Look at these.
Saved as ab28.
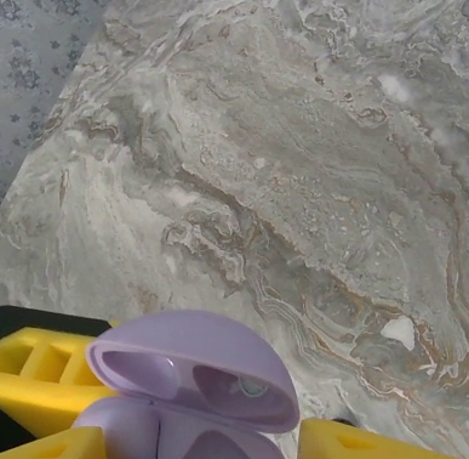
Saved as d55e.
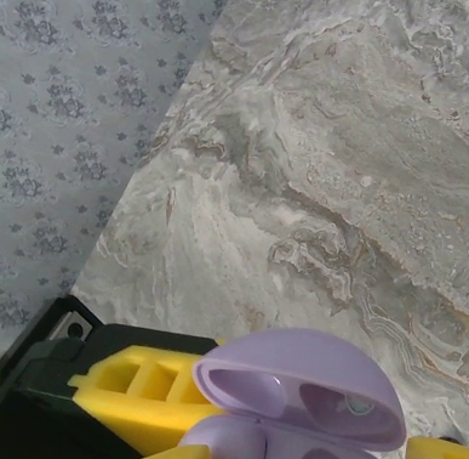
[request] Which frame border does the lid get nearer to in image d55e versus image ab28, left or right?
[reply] right
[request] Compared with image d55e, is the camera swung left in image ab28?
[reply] no
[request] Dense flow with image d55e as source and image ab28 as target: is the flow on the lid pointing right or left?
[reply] left
